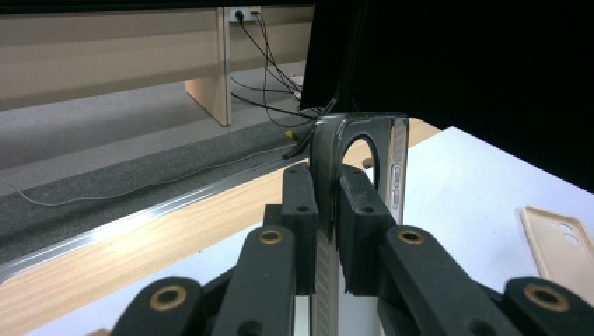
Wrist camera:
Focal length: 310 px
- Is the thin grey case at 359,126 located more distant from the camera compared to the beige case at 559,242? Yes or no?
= no
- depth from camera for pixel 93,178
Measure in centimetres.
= 141.1
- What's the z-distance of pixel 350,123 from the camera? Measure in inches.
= 4.1
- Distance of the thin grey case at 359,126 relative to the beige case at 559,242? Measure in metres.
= 0.487
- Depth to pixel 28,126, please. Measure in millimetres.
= 1690
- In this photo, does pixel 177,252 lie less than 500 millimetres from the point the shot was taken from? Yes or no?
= yes
